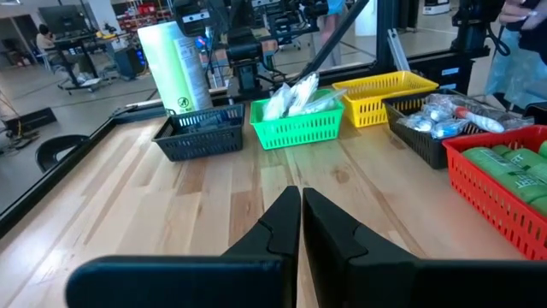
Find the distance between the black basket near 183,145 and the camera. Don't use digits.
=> eighteen inches
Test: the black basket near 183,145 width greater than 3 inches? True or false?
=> true
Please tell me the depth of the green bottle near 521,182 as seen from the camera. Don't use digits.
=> nine inches
